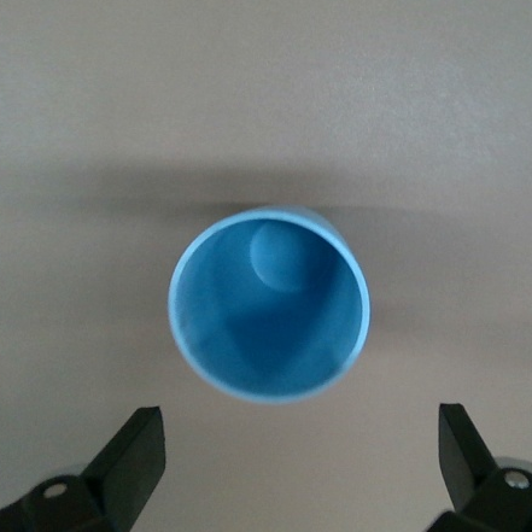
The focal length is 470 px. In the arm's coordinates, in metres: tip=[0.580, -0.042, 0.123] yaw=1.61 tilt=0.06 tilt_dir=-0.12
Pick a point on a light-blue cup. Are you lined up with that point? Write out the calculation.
Light-blue cup: at (269, 296)
Where the gripper would land: (311, 332)
Gap right in the picture ≈ -0.028 m
Gap up in the picture ≈ 0.007 m
Picture right, in the arm's axes = (cos(yaw), sin(yaw)) = (cos(1.61), sin(1.61)) = (-0.039, 0.999)
Picture up, in the arm's axes = (-sin(yaw), cos(yaw)) = (-0.999, -0.039)
Move = gap right × picture right + gap up × picture up = -0.028 × (-0.039, 0.999) + 0.007 × (-0.999, -0.039) = (-0.006, -0.028) m
Target = tip + move = (0.580, -0.042) + (-0.006, -0.028) = (0.574, -0.070) m
Length of the move = √((-0.006)² + (-0.028)²) = 0.029 m
Lined up (within 0.02 m)? 0.029 ≥ 0.02, so no
